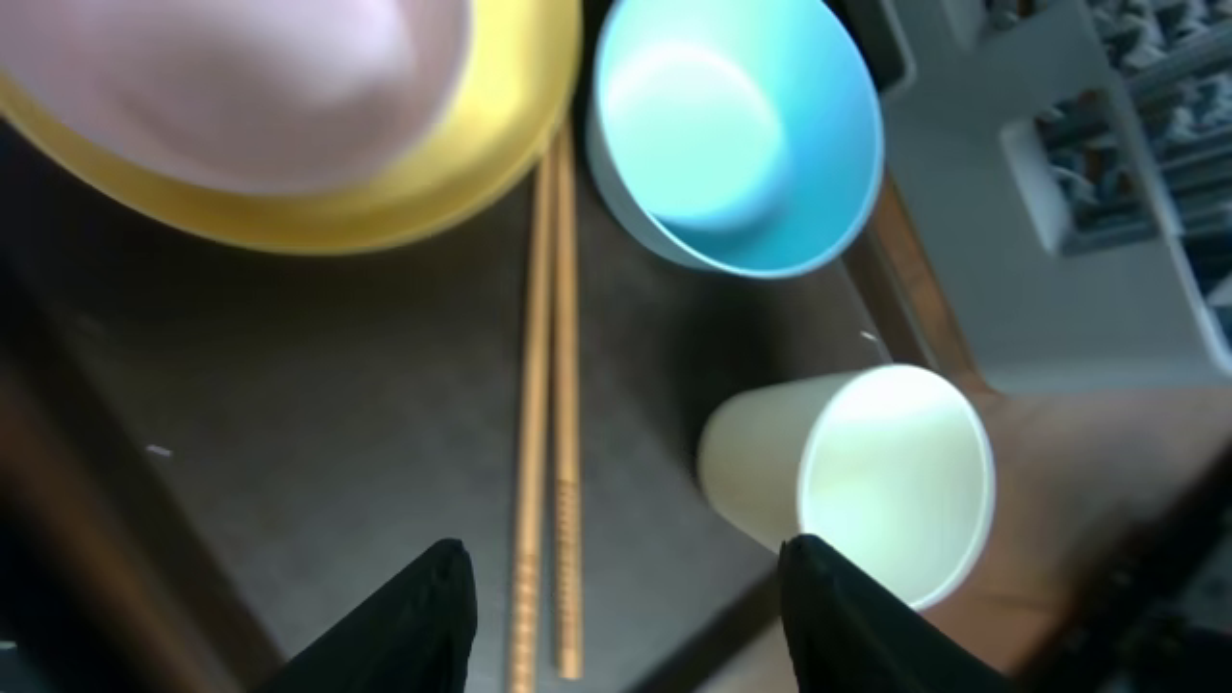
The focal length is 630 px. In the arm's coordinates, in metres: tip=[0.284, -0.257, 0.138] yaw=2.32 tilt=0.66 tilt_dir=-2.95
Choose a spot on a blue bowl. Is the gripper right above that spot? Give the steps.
Blue bowl: at (734, 128)
Going straight down, the gripper lands at: (467, 473)
Gap right in the image: about 0.107 m
Gap up in the image: about 0.145 m
Image right, in the arm's axes = (cos(yaw), sin(yaw)) = (cos(2.32), sin(2.32)) = (-0.681, 0.732)
Image up, in the arm's axes = (-sin(yaw), cos(yaw)) = (-0.732, -0.681)
Move = gap right * image right + gap up * image up = 0.107 * (-0.681, 0.732) + 0.145 * (-0.732, -0.681) = (-0.179, -0.020) m
Target = tip + move = (0.284, -0.257) + (-0.179, -0.020) = (0.105, -0.277) m
Length of the move = sqrt((-0.179)^2 + (-0.020)^2) = 0.180 m
Lined up (within 0.02 m)? 0.180 >= 0.02, so no
